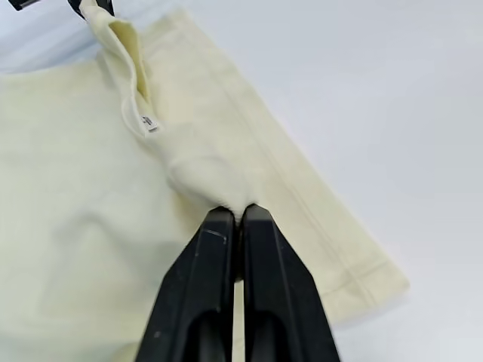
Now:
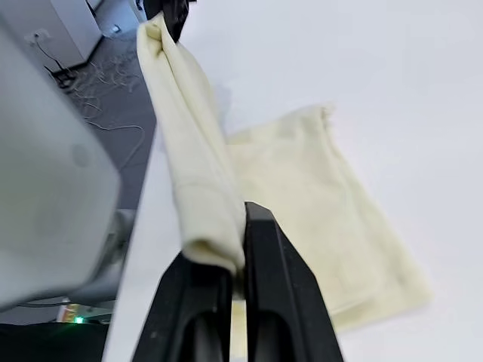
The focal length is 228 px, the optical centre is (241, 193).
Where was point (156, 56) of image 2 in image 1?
moved
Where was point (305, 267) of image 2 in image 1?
on the gripper
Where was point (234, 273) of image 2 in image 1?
on the gripper
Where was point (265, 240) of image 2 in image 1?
on the gripper
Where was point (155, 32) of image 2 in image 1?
moved
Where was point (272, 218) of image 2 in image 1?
on the gripper
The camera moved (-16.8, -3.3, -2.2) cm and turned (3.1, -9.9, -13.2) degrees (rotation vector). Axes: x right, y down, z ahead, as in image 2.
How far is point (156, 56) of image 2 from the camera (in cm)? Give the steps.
Same point in image 1: it moved, so can't triangulate
Estimated depth ≈ 11.3 cm
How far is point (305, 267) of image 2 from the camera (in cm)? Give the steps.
Same point in image 1: it moves with the camera, so can't triangulate
Estimated depth ≈ 6.2 cm
